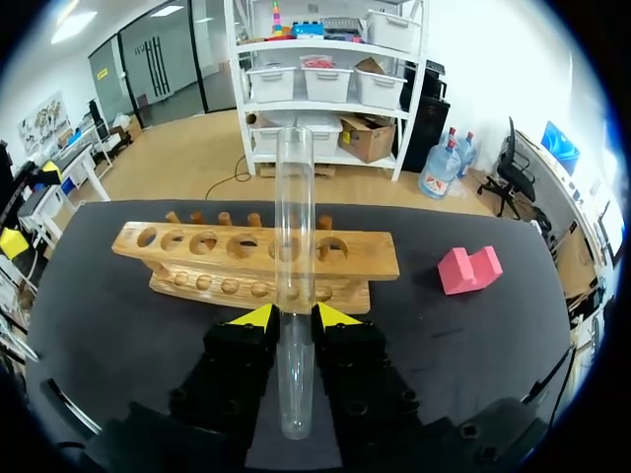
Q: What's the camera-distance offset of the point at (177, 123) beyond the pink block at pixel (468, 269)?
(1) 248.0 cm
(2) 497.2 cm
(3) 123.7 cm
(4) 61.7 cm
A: (1) 248.0 cm
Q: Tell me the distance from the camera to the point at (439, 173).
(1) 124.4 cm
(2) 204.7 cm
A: (1) 124.4 cm
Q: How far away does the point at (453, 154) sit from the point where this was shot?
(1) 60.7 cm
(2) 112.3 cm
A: (2) 112.3 cm
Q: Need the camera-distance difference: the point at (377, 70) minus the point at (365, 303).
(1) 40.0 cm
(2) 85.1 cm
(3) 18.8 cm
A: (2) 85.1 cm
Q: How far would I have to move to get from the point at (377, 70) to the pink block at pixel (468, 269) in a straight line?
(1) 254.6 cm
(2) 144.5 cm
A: (2) 144.5 cm
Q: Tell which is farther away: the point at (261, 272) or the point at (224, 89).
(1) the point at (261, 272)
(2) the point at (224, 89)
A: (2) the point at (224, 89)
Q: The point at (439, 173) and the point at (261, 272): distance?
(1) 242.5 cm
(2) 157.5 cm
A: (2) 157.5 cm
